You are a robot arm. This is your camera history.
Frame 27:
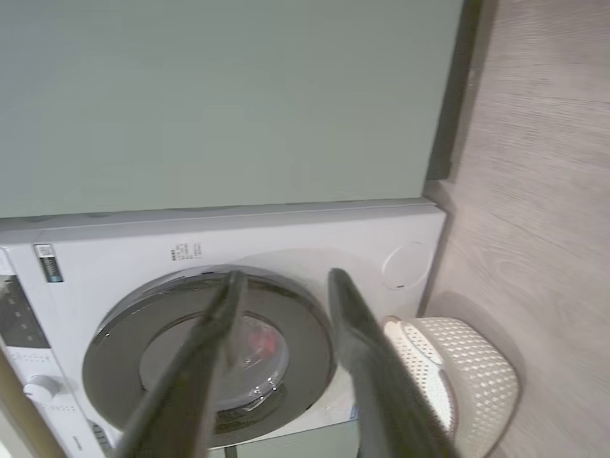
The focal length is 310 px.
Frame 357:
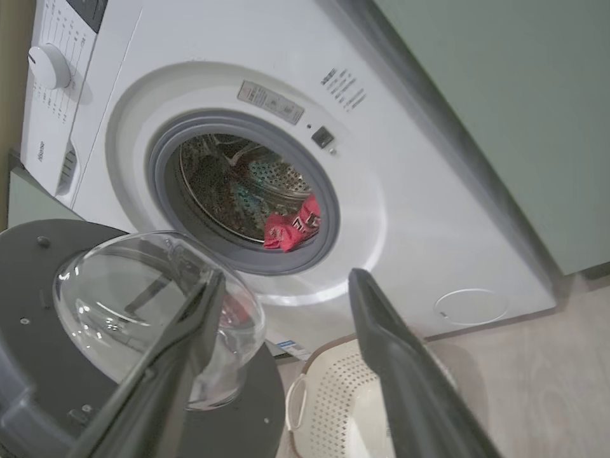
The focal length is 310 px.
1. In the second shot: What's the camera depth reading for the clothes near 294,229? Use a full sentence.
Relative to the camera, the clothes near 294,229 sits at a depth of 0.677 meters.
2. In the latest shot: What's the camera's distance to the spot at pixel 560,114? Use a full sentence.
Along the camera's viewing axis, the spot at pixel 560,114 is 0.356 meters out.
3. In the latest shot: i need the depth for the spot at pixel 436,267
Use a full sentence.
The spot at pixel 436,267 has a depth from the camera of 0.522 meters.
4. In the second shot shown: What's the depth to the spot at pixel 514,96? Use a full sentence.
From the lens, the spot at pixel 514,96 is about 0.355 meters away.
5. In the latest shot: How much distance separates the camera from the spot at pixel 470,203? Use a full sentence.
The spot at pixel 470,203 lies at roughly 0.433 meters from the camera.
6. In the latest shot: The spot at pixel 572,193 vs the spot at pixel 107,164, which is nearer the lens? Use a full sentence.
The spot at pixel 572,193 and the spot at pixel 107,164 differ in depth, and the closer of them is the spot at pixel 572,193.
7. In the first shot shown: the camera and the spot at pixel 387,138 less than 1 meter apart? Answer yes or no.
yes
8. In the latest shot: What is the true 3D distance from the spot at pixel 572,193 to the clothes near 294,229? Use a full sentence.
distance from the spot at pixel 572,193 to the clothes near 294,229 is roughly 0.453 meters
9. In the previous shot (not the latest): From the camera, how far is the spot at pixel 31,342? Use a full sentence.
The camera is separated from the spot at pixel 31,342 by 0.507 meters.
